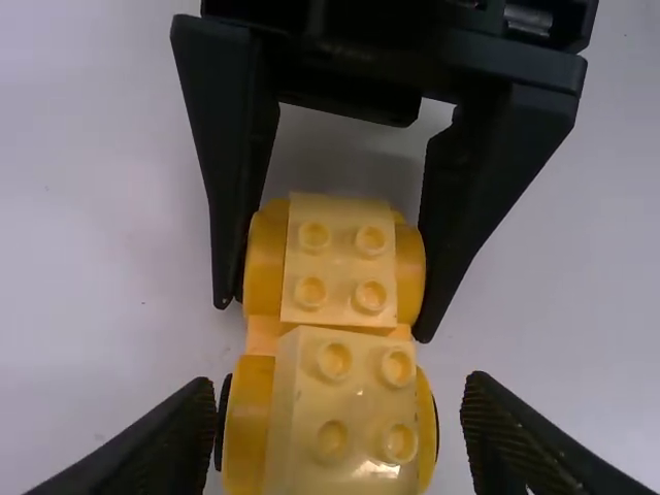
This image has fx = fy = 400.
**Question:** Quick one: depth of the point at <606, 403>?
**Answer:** Approx. 150 millimetres

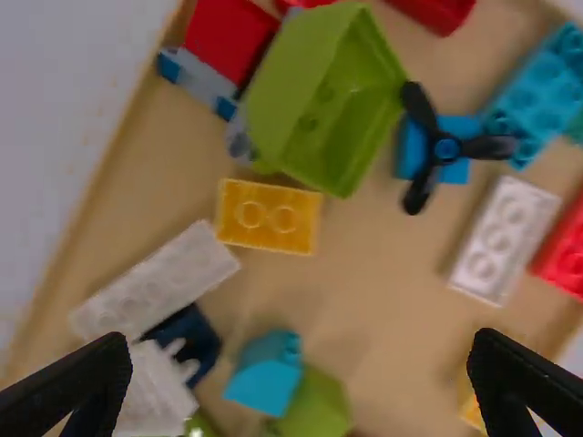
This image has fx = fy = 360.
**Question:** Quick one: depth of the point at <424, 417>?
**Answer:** Approx. 216 millimetres

